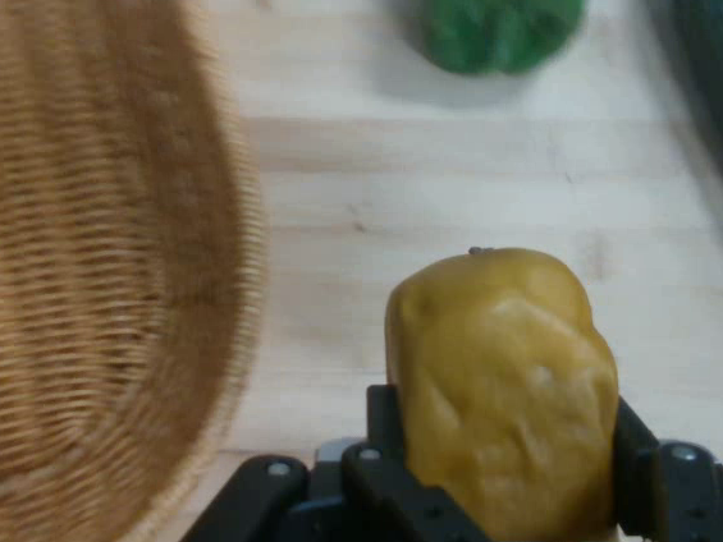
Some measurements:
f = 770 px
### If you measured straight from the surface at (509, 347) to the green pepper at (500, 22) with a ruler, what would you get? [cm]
Approx. 20.5 centimetres.

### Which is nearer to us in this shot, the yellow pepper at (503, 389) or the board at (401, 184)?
The yellow pepper.

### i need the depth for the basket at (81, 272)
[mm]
Approx. 317 millimetres.

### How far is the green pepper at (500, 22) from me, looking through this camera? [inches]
Approx. 12.4 inches.

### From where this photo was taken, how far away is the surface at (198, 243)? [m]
Approx. 0.303 metres.

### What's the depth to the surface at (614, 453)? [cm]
Approx. 14.9 centimetres.

